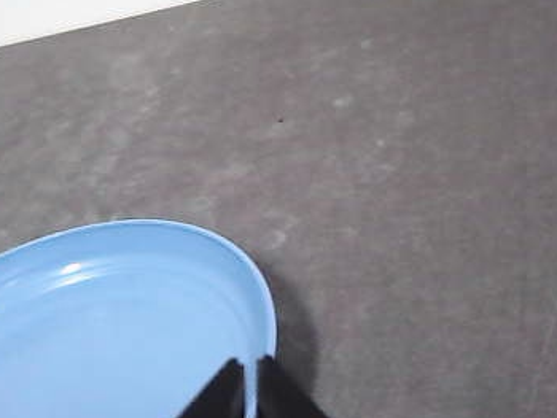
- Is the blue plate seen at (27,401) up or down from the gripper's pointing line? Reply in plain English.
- In the gripper's frame, the vertical direction toward the blue plate seen at (27,401) is down.
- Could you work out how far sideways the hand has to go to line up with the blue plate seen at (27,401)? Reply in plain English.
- The arm's lateral step to align the jaws with the blue plate seen at (27,401) is 94 millimetres left.
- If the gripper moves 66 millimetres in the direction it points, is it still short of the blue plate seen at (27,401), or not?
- yes
